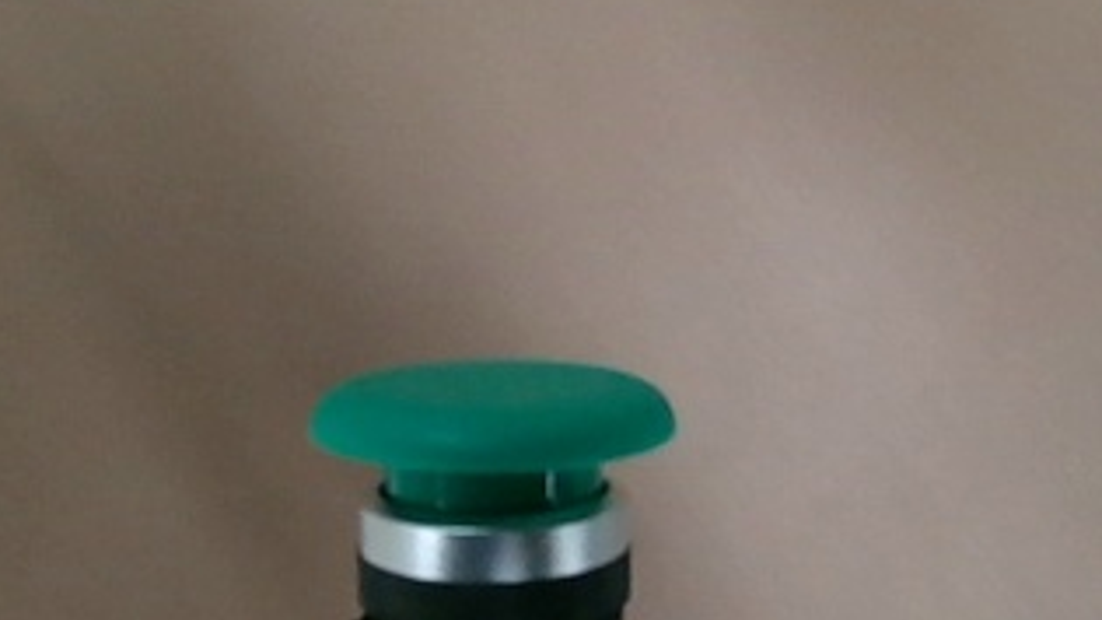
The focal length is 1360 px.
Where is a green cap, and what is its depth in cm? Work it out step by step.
Position in the image: (474, 439)
Edge pixels: (316, 441), (662, 441)
Apparent span = 662 - 316 = 346 px
Real span ≈ 3.7 cm
Depth = focal length × real span / apparent span = 1360 × 3.7 / 346 = 14.5 cm
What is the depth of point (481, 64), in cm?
39.8
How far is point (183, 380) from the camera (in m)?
0.400
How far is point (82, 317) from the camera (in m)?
0.401
